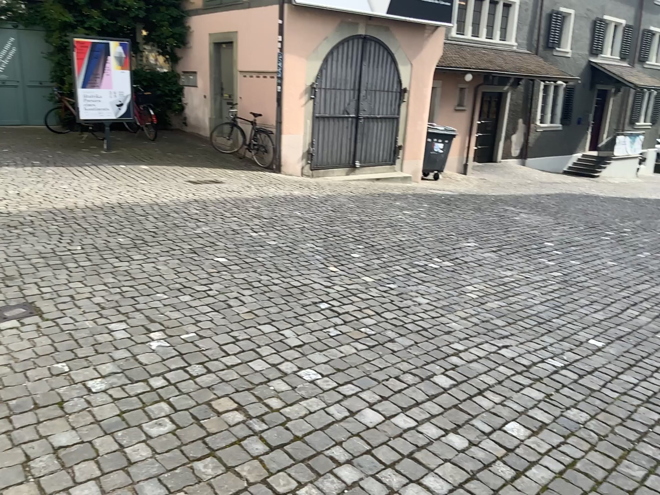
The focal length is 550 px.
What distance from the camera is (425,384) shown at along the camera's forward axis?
2846mm

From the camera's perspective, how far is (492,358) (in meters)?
3.24

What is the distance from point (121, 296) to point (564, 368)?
9.12 feet

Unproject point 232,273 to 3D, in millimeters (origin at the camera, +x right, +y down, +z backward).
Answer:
(-719, 198, -4273)

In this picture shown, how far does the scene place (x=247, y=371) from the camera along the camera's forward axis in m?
2.78

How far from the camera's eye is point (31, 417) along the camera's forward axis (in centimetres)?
224

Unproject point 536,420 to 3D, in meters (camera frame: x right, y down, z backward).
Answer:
(1.01, 0.82, -2.61)

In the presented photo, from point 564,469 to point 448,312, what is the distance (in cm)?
173

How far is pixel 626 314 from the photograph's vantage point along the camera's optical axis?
4379 millimetres

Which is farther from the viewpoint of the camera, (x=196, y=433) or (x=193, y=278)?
(x=193, y=278)

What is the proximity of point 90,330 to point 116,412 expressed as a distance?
2.91 ft

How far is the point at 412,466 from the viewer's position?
2.19 metres

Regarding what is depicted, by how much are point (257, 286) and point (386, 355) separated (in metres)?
1.29

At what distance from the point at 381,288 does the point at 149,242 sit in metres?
2.13

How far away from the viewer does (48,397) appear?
2.39 m

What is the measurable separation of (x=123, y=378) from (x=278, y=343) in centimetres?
88

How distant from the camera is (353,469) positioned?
214 cm

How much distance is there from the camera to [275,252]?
4988 mm

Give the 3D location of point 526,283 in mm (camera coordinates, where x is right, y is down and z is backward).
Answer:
(1803, 321, -4922)
